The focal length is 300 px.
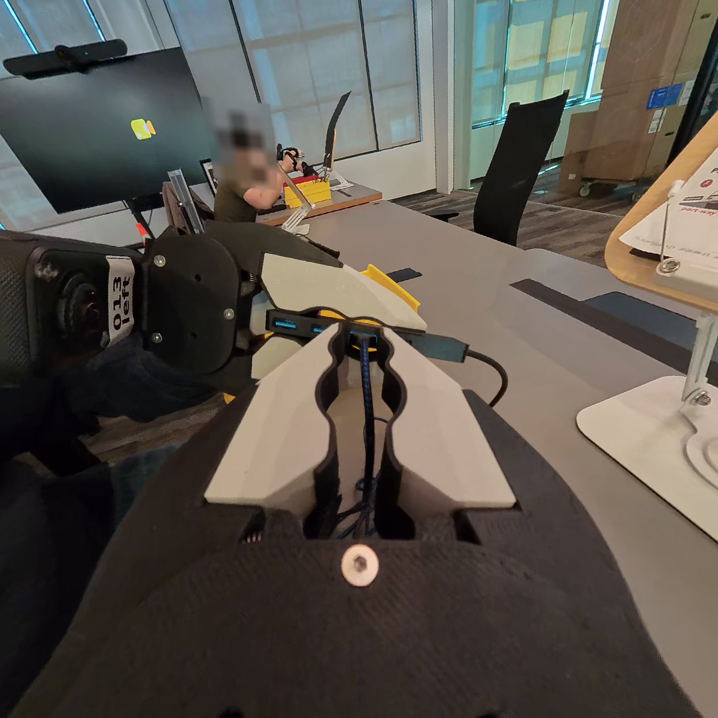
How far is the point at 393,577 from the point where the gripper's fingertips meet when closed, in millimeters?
116

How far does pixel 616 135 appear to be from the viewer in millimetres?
2813

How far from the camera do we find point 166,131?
2.82 m

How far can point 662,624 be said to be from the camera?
20.5 centimetres

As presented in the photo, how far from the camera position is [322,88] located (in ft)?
13.12

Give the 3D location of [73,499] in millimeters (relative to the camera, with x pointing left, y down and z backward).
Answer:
(302, 149, -318)

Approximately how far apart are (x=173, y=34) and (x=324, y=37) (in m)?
1.72

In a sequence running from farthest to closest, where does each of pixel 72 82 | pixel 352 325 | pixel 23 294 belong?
pixel 72 82
pixel 352 325
pixel 23 294

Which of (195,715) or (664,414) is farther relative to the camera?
(664,414)

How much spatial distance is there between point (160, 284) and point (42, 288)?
0.08 metres

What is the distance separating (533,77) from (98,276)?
636.6cm

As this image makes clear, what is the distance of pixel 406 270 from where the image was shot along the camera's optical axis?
81.0cm

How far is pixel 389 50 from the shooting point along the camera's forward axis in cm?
398.3

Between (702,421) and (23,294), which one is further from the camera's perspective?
(702,421)

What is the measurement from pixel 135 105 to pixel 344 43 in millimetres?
2765

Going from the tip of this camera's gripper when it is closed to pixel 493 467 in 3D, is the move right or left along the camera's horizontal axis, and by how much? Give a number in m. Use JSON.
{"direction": "right", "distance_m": 0.031}

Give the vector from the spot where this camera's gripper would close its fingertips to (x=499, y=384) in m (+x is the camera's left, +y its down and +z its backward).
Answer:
(-0.191, 0.050, -0.259)

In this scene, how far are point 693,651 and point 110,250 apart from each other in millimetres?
402

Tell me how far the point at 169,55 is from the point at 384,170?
2900mm

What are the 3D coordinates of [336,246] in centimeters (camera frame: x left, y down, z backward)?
(8.7, -42.3, -113.5)

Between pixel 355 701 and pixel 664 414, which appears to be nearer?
pixel 355 701

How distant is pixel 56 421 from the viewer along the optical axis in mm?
305

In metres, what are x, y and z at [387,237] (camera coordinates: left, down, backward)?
(-0.106, -0.447, -1.106)

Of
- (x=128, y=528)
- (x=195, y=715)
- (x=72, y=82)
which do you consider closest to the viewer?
(x=195, y=715)

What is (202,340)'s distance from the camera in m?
0.16

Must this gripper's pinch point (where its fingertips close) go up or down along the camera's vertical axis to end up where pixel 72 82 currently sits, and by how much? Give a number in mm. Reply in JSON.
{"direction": "up", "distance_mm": 2292}

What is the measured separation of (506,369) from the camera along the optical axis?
0.43 metres
